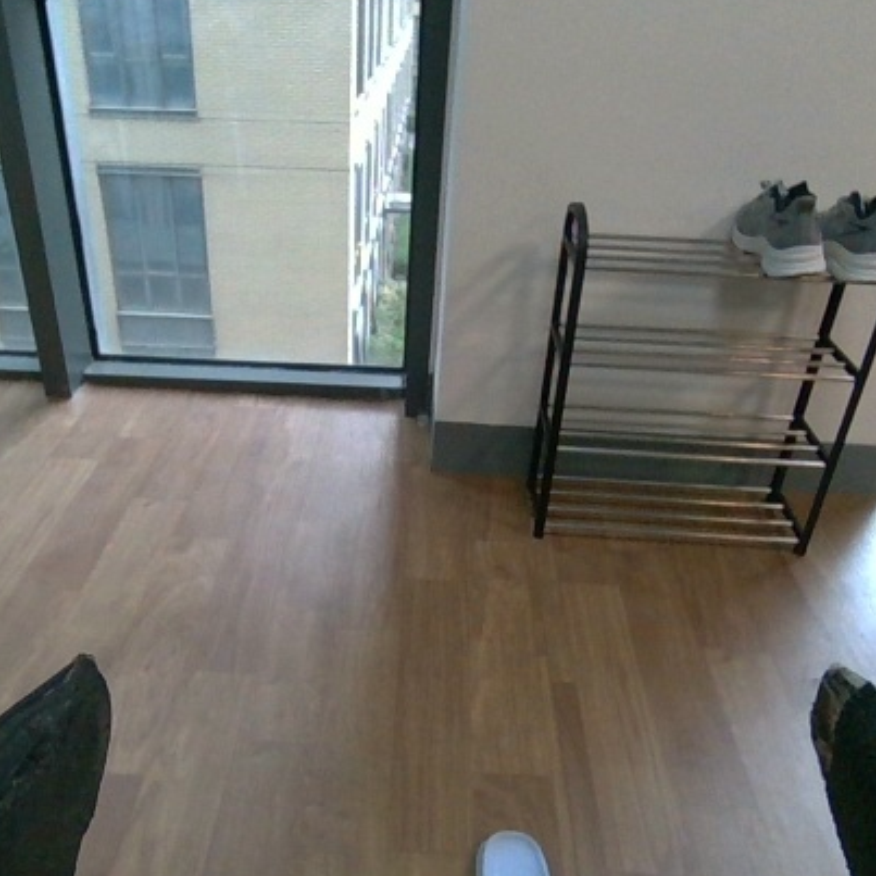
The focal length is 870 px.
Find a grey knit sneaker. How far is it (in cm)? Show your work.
Location: (774, 227)
Edge pixels: (731, 238), (819, 223)
Apparent size = sqrt((819 - 731)^2 + (238 - 223)^2) = 89 px
Actual size: about 11.8 cm
Distance from the camera = focal length * actual size / apparent size = 870 * 11.8 / 89 = 115.3 cm
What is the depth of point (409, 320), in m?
1.71
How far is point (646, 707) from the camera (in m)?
1.04
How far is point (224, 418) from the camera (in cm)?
165.9
